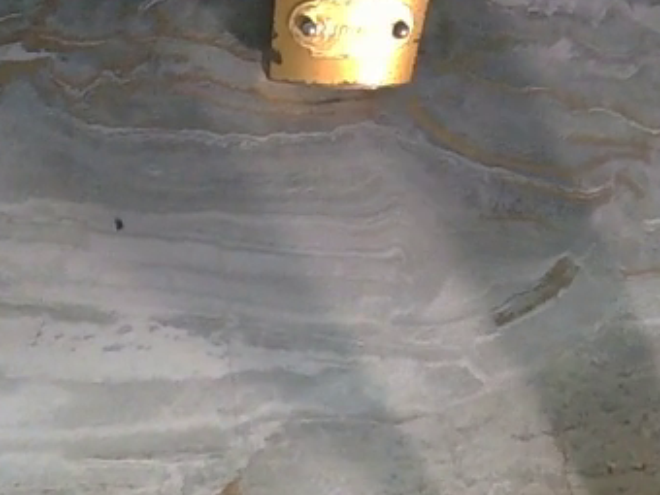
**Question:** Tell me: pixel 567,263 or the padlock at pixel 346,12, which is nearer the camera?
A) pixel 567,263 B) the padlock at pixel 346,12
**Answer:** B

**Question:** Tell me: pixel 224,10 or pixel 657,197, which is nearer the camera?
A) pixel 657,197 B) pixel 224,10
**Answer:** B

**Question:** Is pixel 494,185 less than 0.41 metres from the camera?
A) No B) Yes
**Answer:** B

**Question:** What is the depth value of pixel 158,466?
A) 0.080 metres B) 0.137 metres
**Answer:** B

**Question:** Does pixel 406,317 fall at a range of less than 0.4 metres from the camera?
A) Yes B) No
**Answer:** A

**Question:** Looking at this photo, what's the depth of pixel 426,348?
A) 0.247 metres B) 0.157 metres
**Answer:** B

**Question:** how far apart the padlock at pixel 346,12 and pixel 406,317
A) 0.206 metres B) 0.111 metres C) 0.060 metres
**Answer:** C

